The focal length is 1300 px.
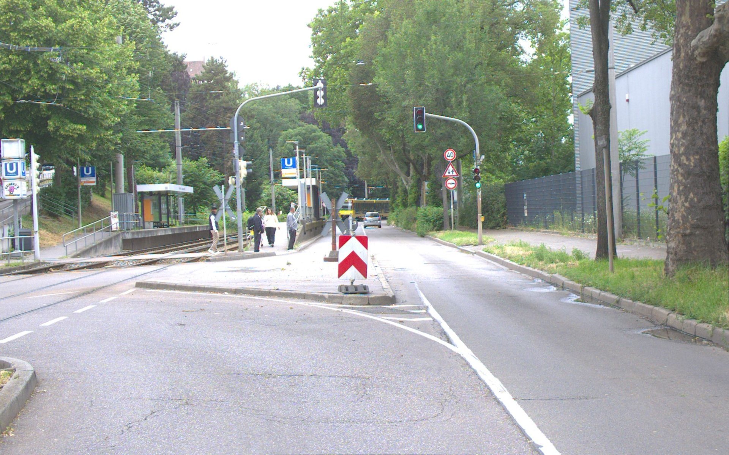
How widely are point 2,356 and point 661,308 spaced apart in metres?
9.49

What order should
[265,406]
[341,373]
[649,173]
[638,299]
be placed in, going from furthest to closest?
[649,173], [638,299], [341,373], [265,406]

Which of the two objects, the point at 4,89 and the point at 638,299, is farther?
the point at 4,89

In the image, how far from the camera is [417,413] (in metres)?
9.85

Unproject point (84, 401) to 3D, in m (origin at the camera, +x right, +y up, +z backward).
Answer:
(-2.21, -1.41, -10.35)

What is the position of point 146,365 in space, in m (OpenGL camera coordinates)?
(-2.12, -1.39, -12.77)

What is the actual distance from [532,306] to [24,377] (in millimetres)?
11846

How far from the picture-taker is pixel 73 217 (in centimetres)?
6909

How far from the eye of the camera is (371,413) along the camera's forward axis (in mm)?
9743

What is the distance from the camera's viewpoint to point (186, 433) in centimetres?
875

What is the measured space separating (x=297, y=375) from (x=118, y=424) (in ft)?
9.85

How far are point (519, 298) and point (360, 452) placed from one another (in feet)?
50.4

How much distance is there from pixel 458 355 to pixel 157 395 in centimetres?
423

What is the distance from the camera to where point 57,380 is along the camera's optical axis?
11478 mm

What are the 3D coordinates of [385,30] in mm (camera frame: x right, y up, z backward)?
(1353, 11177, -76013)

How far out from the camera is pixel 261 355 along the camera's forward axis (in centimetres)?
1374

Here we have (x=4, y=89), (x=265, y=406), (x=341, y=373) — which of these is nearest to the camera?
(x=265, y=406)

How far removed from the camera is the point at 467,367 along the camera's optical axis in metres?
12.9

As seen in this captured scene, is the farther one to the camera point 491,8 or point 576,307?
point 491,8

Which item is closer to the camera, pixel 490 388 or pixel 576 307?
pixel 490 388

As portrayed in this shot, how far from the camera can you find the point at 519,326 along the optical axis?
1761 cm

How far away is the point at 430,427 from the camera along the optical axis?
9315 millimetres

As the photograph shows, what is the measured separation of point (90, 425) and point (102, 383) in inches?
82.8
